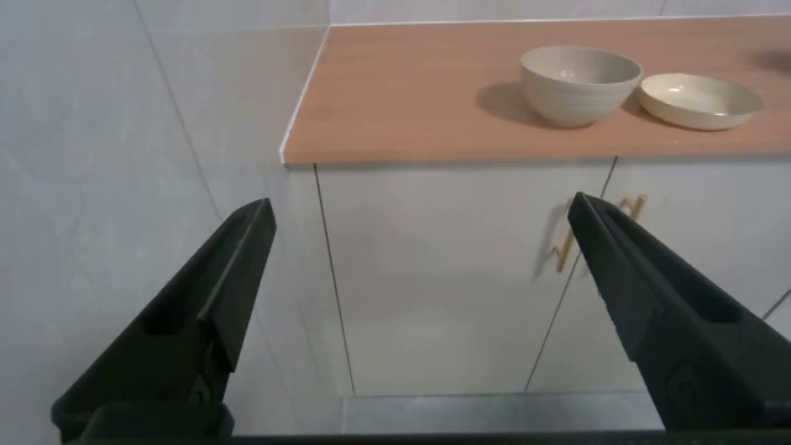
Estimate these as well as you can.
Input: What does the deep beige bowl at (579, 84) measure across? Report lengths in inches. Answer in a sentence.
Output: The estimated width of the deep beige bowl at (579, 84) is 5.1 in.
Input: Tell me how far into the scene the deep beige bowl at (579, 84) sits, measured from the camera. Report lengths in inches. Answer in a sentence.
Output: Relative to the camera, the deep beige bowl at (579, 84) sits at a depth of 17.7 in.
